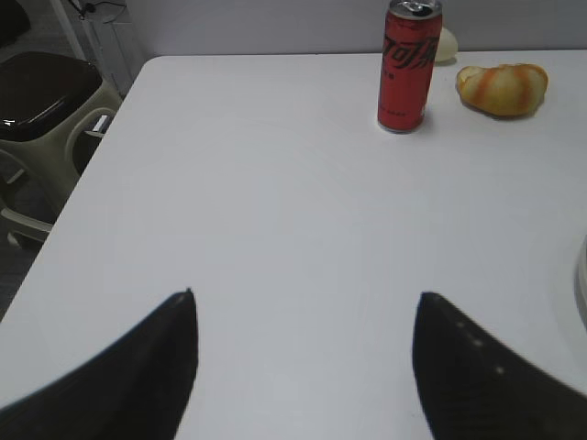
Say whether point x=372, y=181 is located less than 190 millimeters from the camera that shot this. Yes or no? No
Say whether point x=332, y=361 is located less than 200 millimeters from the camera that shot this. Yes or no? No
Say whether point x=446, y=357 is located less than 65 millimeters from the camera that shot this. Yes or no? No
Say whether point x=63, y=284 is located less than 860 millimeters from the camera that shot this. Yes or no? Yes
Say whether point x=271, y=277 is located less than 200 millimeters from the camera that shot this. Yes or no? No
